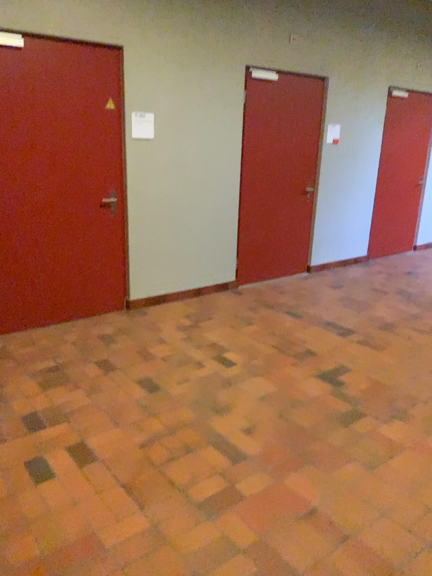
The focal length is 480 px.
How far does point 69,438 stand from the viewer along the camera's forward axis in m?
2.47

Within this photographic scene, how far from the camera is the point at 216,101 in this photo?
4.44 meters

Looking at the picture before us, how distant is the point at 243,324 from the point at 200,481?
2.00 m

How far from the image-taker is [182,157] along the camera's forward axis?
4359 millimetres

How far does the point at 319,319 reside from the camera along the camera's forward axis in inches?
165

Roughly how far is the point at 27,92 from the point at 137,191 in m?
1.15

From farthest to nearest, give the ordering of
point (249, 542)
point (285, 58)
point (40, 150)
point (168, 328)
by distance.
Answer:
point (285, 58) > point (168, 328) > point (40, 150) > point (249, 542)

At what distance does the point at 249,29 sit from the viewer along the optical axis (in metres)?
4.44

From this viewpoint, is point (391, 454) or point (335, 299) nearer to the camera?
point (391, 454)

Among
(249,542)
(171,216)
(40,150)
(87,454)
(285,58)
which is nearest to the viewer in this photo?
(249,542)

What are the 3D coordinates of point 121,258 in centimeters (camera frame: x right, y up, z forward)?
(-83, 20, 425)

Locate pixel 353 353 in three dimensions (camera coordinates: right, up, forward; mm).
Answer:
(1043, -540, 3629)

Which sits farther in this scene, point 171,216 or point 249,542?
point 171,216

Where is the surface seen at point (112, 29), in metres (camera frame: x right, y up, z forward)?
(-0.78, 1.93, 3.68)

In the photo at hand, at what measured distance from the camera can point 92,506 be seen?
2033mm

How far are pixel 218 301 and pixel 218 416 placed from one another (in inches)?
77.1

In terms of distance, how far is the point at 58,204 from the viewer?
3.79 metres

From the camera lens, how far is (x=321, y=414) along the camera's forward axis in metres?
2.83

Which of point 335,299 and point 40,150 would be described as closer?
point 40,150

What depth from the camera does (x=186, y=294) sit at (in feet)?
15.5

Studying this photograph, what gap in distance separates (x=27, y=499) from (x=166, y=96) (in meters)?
3.27

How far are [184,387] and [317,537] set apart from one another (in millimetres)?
1323

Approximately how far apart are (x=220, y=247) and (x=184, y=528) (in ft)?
10.7
